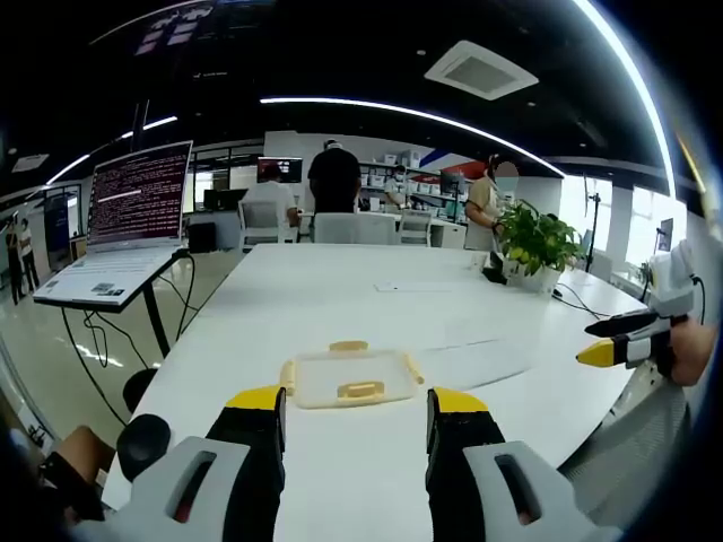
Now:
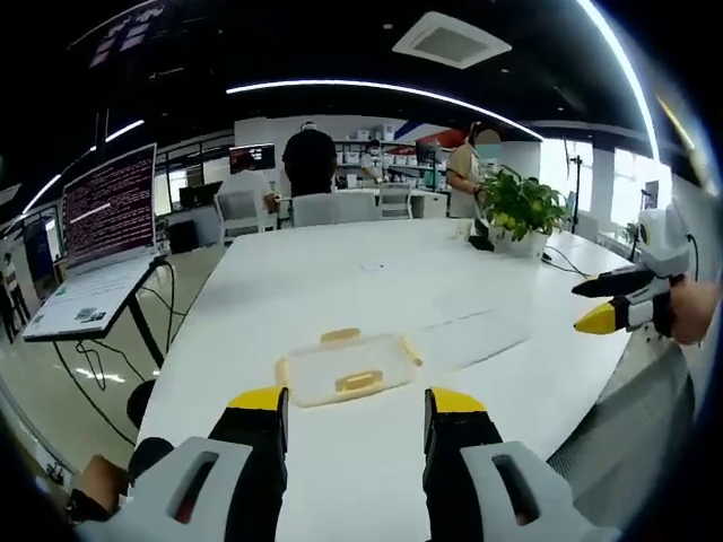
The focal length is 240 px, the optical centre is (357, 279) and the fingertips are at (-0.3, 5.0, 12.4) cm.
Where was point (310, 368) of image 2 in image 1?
[317, 373]
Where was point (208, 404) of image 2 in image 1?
[210, 397]
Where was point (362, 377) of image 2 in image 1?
[364, 386]
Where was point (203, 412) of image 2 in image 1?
[204, 403]
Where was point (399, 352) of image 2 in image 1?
[402, 369]
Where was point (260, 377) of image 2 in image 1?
[265, 376]
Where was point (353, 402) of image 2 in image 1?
[354, 409]
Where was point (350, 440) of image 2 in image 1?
[347, 445]
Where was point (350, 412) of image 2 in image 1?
[352, 419]
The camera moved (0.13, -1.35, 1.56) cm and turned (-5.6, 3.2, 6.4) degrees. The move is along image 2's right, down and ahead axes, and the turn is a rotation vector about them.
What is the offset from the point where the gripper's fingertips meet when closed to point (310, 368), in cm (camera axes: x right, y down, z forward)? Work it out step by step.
Match in image 1: (317, 373)
Lens distortion: too large to triangulate
Estimated depth ≈ 32.3 cm
Right of the camera ≈ -6.7 cm
Down from the camera ≈ 12.7 cm
Offset = (right, down, depth) - fingertips = (-6.7, 12.7, 32.3) - (-0.3, 5.0, 12.4) = (-6.4, 7.7, 19.9) cm
Is that point where the fingertips would close? no
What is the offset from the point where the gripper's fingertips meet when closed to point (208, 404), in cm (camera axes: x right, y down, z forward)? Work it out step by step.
Match in image 1: (210, 397)
Lens distortion: too large to triangulate
Estimated depth ≈ 24.4 cm
Right of the camera ≈ -20.1 cm
Down from the camera ≈ 16.8 cm
Offset = (right, down, depth) - fingertips = (-20.1, 16.8, 24.4) - (-0.3, 5.0, 12.4) = (-19.8, 11.8, 12.0) cm
Is that point where the fingertips would close? no
